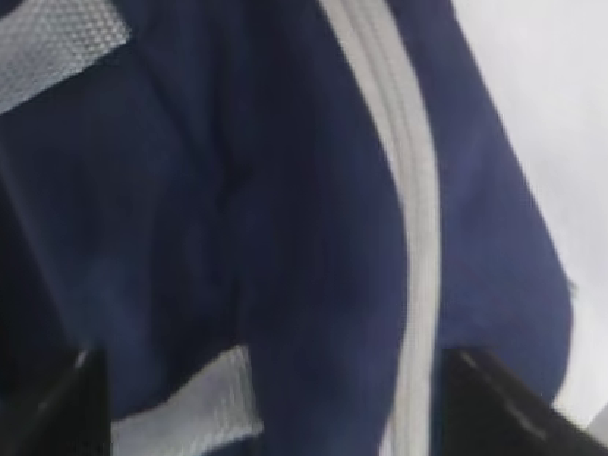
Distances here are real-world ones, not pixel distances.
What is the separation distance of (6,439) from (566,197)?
572mm

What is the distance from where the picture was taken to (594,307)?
0.592m

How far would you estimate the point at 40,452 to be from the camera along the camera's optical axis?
86 millimetres

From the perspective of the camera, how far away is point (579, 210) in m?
0.608

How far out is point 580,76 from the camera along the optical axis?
0.646 meters

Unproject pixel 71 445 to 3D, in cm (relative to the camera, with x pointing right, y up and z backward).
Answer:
(-3.2, -2.9, -9.7)

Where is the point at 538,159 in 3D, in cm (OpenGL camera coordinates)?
(18.4, 5.5, -58.1)

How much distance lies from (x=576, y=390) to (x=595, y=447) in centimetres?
50.2

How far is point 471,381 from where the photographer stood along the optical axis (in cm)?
10.5

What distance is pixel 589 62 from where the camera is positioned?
26.00 inches

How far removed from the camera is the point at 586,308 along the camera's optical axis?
585mm

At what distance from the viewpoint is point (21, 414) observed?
0.091m

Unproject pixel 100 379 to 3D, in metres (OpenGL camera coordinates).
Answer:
(-0.031, -0.023, -0.110)

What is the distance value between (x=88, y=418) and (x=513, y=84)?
52.9 cm

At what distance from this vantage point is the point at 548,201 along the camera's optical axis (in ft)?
1.901
